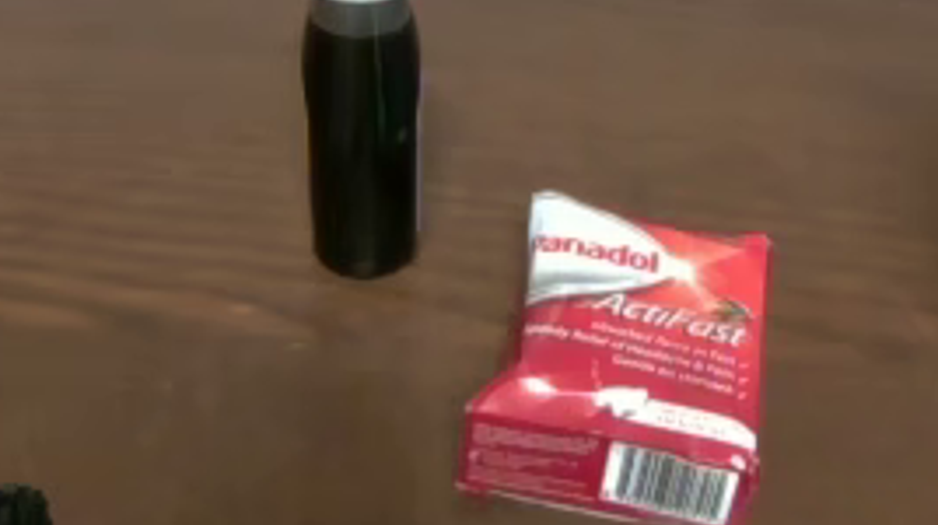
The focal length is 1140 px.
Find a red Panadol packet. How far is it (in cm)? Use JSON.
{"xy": [614, 425], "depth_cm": 26.6}
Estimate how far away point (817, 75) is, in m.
0.46
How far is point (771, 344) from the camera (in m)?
0.34
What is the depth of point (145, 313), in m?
0.32
